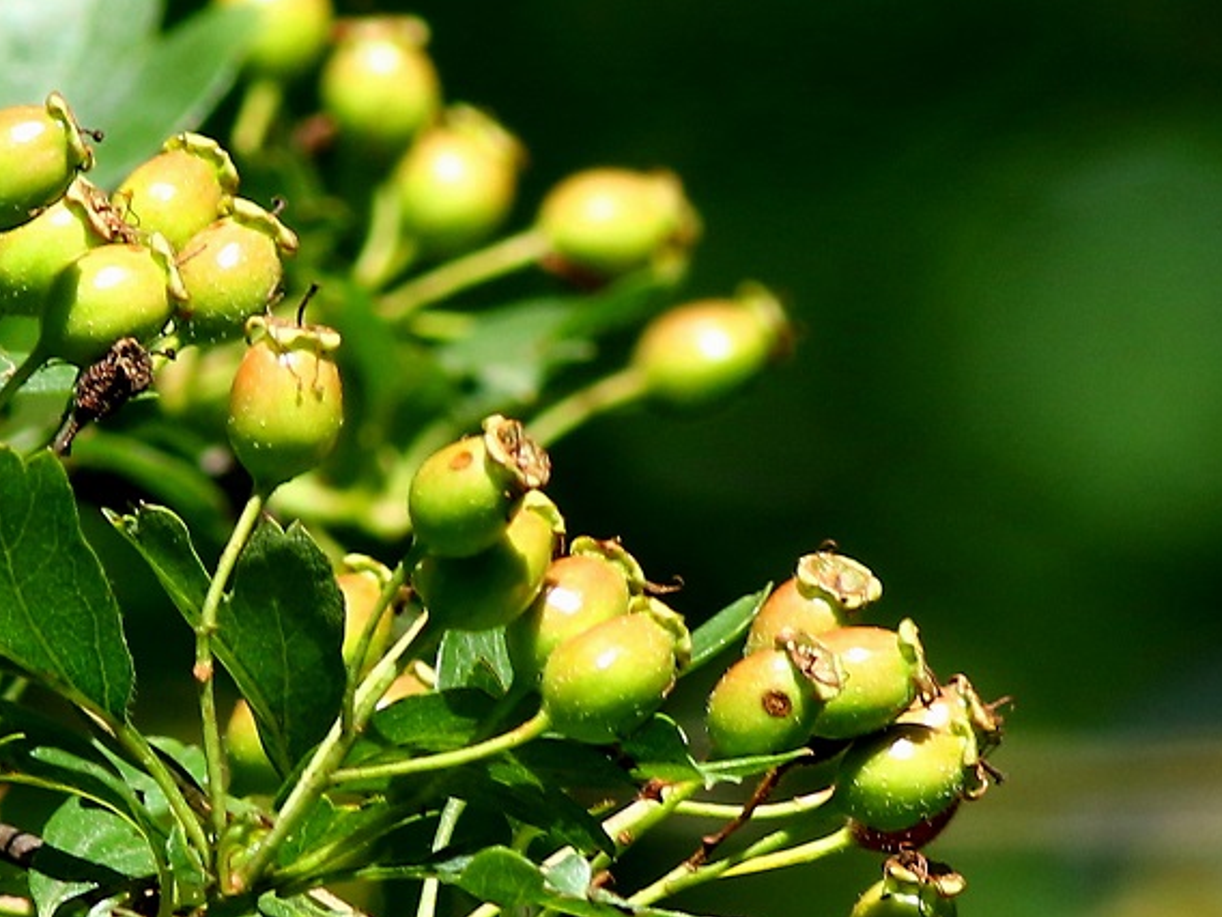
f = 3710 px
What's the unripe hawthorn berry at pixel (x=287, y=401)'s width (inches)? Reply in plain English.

Something like 0.3 inches.

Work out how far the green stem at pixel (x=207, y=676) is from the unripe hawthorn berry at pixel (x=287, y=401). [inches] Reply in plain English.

roughly 0.8 inches

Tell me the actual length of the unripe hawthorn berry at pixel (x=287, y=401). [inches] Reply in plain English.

I'd guess 0.4 inches.

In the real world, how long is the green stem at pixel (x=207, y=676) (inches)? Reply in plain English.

1.0 inches end to end.

